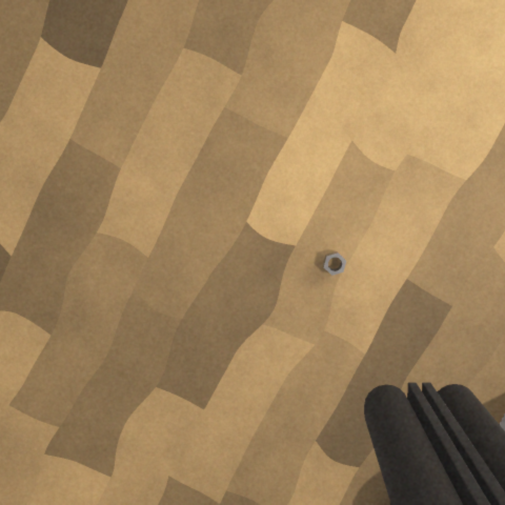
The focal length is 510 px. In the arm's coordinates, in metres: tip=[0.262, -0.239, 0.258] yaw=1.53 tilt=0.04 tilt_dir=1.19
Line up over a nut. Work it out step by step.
Nut: at (339, 268)
Going straight down, the gripper lands at: (318, 246)
Offset right in the picture ~ 0.013 m
Offset up in the picture ~ -0.013 m
Picture right, in the arm's axes = (cos(yaw), sin(yaw)) = (cos(1.53), sin(1.53)) = (0.041, 0.999)
Picture up, in the arm's axes = (-sin(yaw), cos(yaw)) = (-0.999, 0.041)
Move = offset right * picture right + offset up * picture up = 0.013 * (0.041, 0.999) + (-0.013) * (-0.999, 0.041) = (0.014, 0.012) m
Target = tip + move = (0.262, -0.239) + (0.014, 0.012) = (0.276, -0.227) m
Length of the move = sqrt(0.014**2 + 0.012**2) = 0.018 m
Lined up before the move (within 0.02 m)? 0.018 < 0.02, so yes
